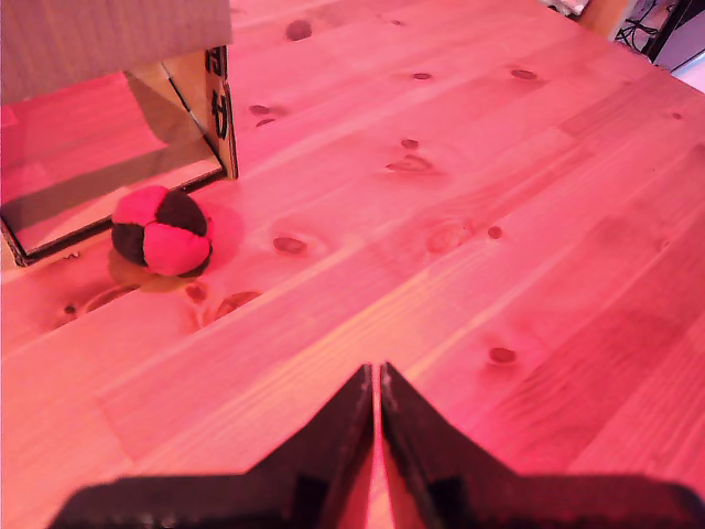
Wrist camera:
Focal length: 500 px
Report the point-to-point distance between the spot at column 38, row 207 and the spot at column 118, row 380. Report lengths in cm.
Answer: 13.6
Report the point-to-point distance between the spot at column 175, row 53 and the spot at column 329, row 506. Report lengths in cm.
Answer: 26.9
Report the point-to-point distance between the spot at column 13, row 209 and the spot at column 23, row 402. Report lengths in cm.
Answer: 13.1
